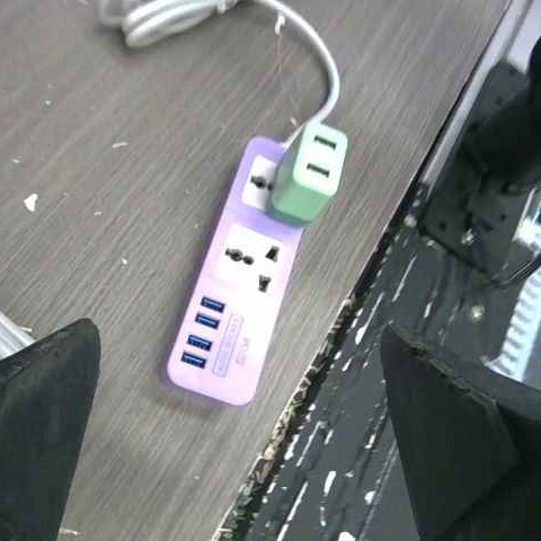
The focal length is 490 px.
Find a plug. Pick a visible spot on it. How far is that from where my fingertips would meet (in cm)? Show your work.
Where the fingertips would meet: at (238, 332), depth ≈ 14.9 cm
Plug: at (304, 188), depth ≈ 24.7 cm
Forward = object depth − fingertip depth = 24.7 − 14.9 = 9.8 cm
Right of the fingertips ≈ 3.2 cm
Down from the fingertips ≈ -6.1 cm
Total distance = √(forward² + right² + down²) = √(9.8² + 3.2² + (-6.1)²) = 12.0 cm
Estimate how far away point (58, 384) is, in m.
0.12
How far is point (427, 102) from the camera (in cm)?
39.1
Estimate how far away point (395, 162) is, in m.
0.36
